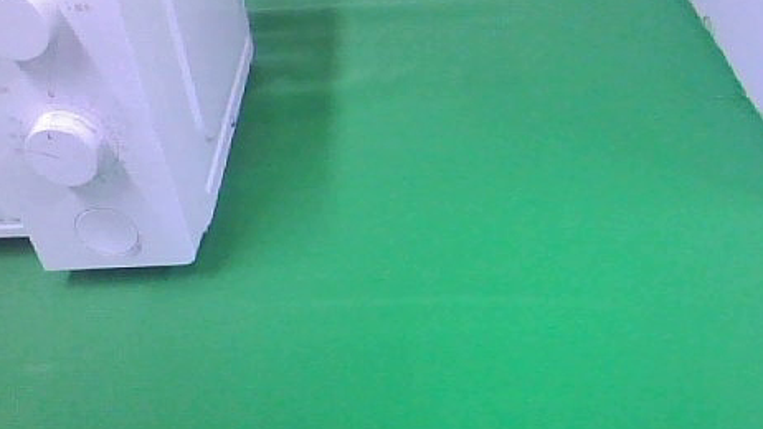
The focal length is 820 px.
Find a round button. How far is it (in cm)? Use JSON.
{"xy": [108, 231], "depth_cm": 49.8}
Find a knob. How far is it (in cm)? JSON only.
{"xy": [12, 12], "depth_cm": 38.9}
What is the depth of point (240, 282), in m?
0.53
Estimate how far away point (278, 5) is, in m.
0.80
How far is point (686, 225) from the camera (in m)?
0.56
